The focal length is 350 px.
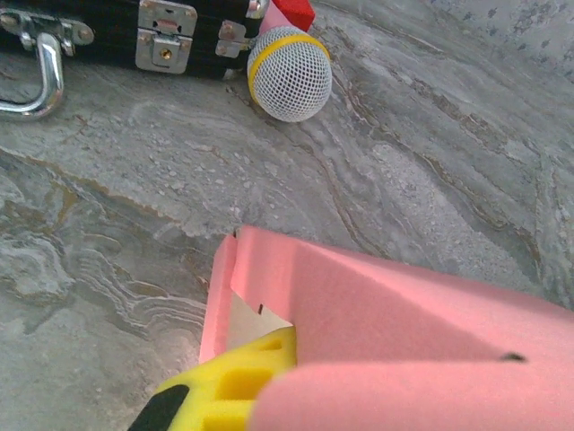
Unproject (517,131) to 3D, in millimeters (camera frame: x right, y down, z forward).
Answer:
(247, -92, 381)

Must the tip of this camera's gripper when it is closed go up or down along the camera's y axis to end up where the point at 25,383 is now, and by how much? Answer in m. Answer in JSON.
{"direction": "down", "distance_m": 0.023}

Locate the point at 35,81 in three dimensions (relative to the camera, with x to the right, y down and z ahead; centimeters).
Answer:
(-12.8, -6.7, 17.4)

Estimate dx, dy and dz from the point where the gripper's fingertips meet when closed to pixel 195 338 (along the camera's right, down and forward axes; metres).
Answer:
(-0.042, 0.017, 0.057)

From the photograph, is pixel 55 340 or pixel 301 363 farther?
pixel 55 340

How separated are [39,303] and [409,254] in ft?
0.642

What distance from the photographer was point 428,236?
241 mm

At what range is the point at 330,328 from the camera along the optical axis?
7.1 cm

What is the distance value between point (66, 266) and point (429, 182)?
0.788ft

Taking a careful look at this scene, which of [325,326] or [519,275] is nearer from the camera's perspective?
[325,326]

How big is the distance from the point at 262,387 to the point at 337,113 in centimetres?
22.7

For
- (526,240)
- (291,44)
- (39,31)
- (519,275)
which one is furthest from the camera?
(526,240)

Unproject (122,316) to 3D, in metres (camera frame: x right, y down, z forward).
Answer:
(-0.069, 0.041, 0.142)

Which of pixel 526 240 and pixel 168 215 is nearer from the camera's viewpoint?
pixel 168 215

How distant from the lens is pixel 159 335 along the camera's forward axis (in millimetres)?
145

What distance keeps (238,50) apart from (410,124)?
6.49 inches

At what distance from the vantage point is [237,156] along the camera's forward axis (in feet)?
0.673

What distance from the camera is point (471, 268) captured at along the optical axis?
24.4cm

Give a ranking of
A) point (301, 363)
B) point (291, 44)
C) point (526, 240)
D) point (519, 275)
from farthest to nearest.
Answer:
point (526, 240) > point (519, 275) > point (291, 44) > point (301, 363)

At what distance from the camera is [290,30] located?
0.669 feet

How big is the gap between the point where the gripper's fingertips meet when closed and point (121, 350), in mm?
83

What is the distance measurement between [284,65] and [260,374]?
0.169 m

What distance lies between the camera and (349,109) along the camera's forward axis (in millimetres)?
272

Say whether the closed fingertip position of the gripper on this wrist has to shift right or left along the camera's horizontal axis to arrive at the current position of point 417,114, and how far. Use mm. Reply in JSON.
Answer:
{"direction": "right", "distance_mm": 110}

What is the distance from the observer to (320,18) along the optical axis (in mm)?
320

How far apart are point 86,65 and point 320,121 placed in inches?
5.78

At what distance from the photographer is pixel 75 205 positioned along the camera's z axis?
0.155 meters
